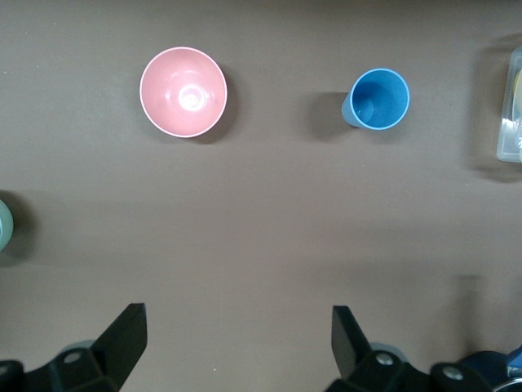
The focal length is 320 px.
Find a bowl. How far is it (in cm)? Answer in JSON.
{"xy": [183, 83], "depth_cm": 52.6}
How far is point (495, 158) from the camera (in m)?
0.550
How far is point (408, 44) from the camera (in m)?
0.526
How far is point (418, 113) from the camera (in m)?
0.541
